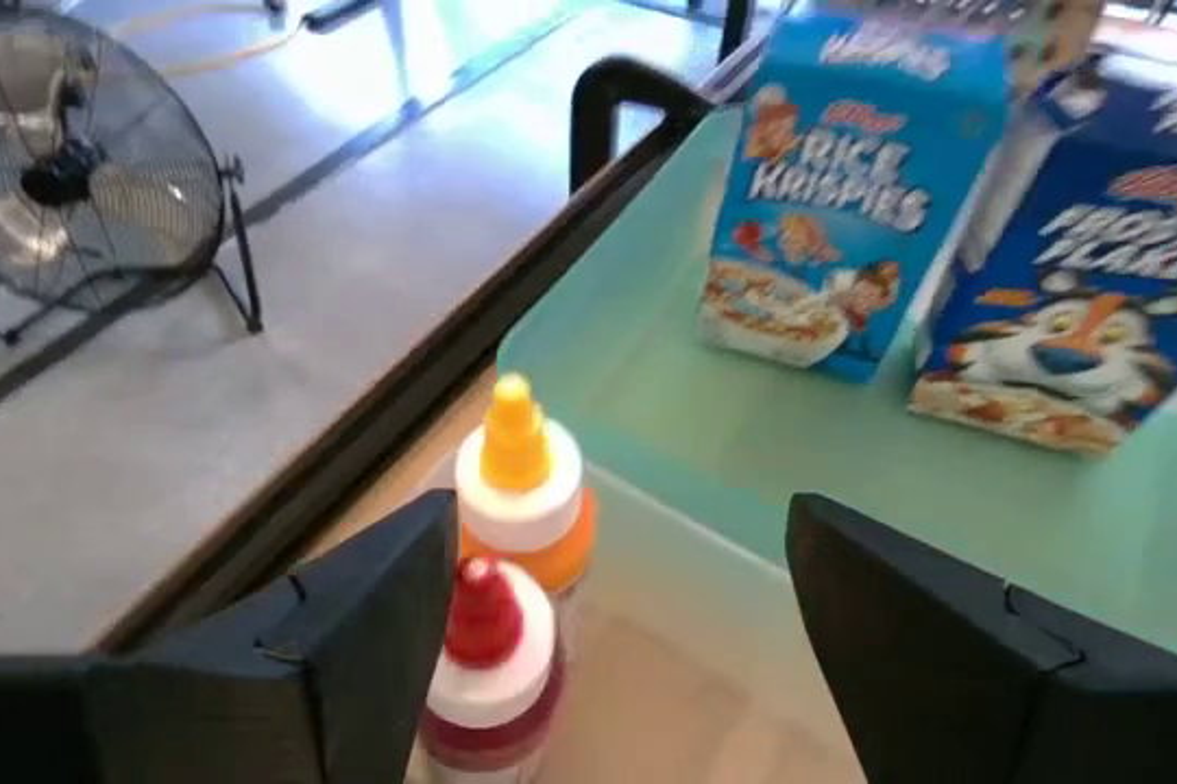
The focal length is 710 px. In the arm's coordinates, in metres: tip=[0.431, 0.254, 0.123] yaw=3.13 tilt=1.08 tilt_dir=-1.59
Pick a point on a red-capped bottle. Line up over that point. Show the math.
Red-capped bottle: at (484, 652)
Going straight down, the gripper lands at: (587, 755)
Error right in the image: about -0.023 m
Error up in the image: about -0.007 m (measured in the arm's xy plane; from this camera angle, the point appears above the landing spot)
Image right, in the arm's axes = (cos(yaw), sin(yaw)) = (cos(3.13), sin(3.13)) = (-1.000, 0.012)
Image up, in the arm's axes = (-sin(yaw), cos(yaw)) = (-0.012, -1.000)
Move = error right * image right + error up * image up = -0.023 * (-1.000, 0.012) + (-0.007) * (-0.012, -1.000) = (0.023, 0.007) m
New position = tip + move = (0.431, 0.254) + (0.023, 0.007) = (0.454, 0.261) m
Distance to move = sqrt(0.023^2 + 0.007^2) = 0.024 m
Lined up to begin with (within 0.02 m)? 0.024 >= 0.02, so no
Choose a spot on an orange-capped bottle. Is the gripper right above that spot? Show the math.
Orange-capped bottle: at (515, 491)
Going straight down, the gripper lands at: (587, 755)
Error right in the image: about -0.018 m
Error up in the image: about 0.022 m
Image right, in the arm's axes = (cos(yaw), sin(yaw)) = (cos(3.13), sin(3.13)) = (-1.000, 0.012)
Image up, in the arm's axes = (-sin(yaw), cos(yaw)) = (-0.012, -1.000)
Move = error right * image right + error up * image up = -0.018 * (-1.000, 0.012) + 0.022 * (-0.012, -1.000) = (0.018, -0.022) m
New position = tip + move = (0.431, 0.254) + (0.018, -0.022) = (0.449, 0.232) m
Distance to move = sqrt(0.018^2 + (-0.022)^2) = 0.028 m
Lined up (within 0.02 m)? 0.028 >= 0.02, so no
